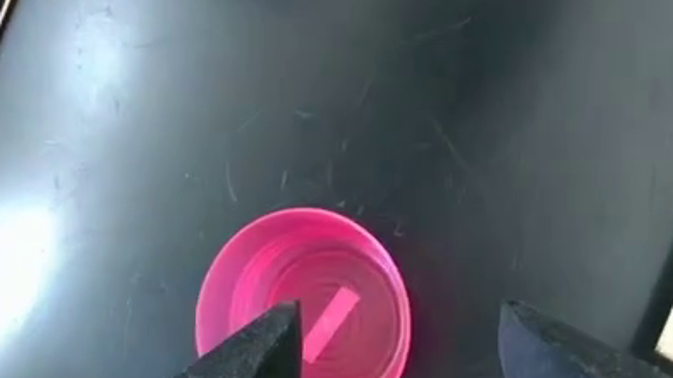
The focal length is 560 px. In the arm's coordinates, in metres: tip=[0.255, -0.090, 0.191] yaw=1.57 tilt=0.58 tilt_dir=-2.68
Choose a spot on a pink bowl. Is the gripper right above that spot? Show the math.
Pink bowl: pixel (303, 256)
Spot straight below the gripper: (477, 322)
Offset right in the picture ≈ -0.100 m
Offset up in the picture ≈ 0.040 m
Picture right, in the arm's axes = (cos(yaw), sin(yaw)) = (cos(1.57), sin(1.57)) = (0.001, 1.000)
Picture up, in the arm's axes = (-sin(yaw), cos(yaw)) = (-1.000, 0.001)
Move = offset right · picture right + offset up · picture up = -0.100 · (0.001, 1.000) + 0.040 · (-1.000, 0.001) = (-0.040, -0.100) m
Target = tip + move = (0.255, -0.090) + (-0.040, -0.100) = (0.215, -0.190) m
Distance to move = √((-0.040)² + (-0.100)²) = 0.108 m
Lined up (within 0.02 m)? 0.108 ≥ 0.02, so no
